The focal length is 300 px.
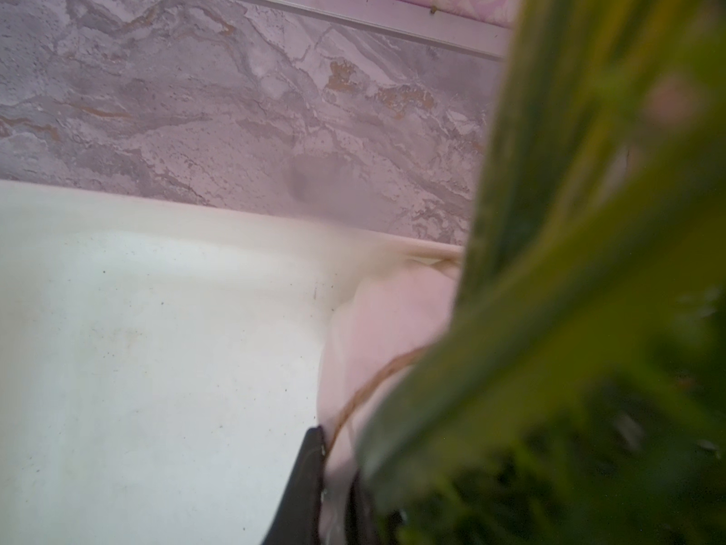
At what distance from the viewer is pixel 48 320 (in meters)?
0.15

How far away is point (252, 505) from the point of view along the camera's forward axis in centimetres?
17.4

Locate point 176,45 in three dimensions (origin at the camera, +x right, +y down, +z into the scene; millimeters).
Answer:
(-111, -126, 170)

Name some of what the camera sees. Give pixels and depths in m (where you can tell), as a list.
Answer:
- box floor (94, 353): 0.157 m
- pink-blossomed pot (382, 340)

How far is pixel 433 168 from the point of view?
0.20 metres

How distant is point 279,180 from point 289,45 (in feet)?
0.26

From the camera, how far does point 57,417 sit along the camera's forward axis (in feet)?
0.51

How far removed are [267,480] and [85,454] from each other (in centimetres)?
10.0

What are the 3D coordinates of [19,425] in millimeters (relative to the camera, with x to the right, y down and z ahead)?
(-186, 77, 150)

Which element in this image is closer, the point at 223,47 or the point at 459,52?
the point at 223,47

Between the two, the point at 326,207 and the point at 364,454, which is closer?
the point at 364,454

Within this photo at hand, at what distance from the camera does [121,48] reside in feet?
0.54

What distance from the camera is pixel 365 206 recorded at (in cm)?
19.1

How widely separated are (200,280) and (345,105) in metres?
0.13

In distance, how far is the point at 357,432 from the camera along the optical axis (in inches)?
3.45

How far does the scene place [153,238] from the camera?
16.3 centimetres

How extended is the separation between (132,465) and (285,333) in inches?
4.23

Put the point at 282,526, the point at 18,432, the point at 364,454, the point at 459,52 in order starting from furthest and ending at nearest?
the point at 459,52 > the point at 18,432 > the point at 364,454 > the point at 282,526
